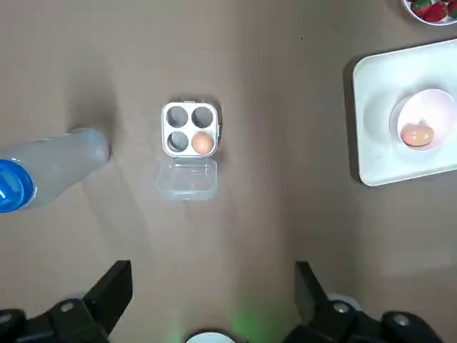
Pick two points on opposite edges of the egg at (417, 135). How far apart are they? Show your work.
True size ≈ 4.6 cm
Edges: (417, 124), (417, 147)
Size in the image = 147 - 124 = 23 px
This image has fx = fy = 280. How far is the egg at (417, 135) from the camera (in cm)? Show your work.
Depth = focal length * true size / size in the image = 280 * 4.6 / 23 = 56.0 cm
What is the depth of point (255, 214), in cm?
60.5
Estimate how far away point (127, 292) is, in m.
0.14
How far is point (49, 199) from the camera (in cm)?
36.9
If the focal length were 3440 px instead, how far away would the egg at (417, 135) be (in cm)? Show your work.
Depth = focal length * true size / size in the image = 3440 * 4.6 / 23 = 688.0 cm
